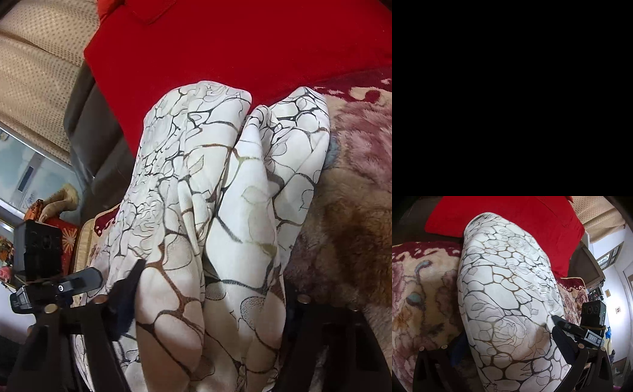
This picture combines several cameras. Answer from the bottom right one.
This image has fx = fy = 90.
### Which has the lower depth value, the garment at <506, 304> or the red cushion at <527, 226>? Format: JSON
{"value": "garment"}

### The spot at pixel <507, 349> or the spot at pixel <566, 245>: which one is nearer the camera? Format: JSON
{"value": "spot at pixel <507, 349>"}

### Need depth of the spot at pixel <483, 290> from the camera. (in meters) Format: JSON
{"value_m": 0.100}

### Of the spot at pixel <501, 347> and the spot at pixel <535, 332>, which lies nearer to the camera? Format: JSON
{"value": "spot at pixel <501, 347>"}

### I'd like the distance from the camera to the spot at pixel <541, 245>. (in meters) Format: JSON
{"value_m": 0.367}

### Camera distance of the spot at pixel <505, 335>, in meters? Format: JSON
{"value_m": 0.091}

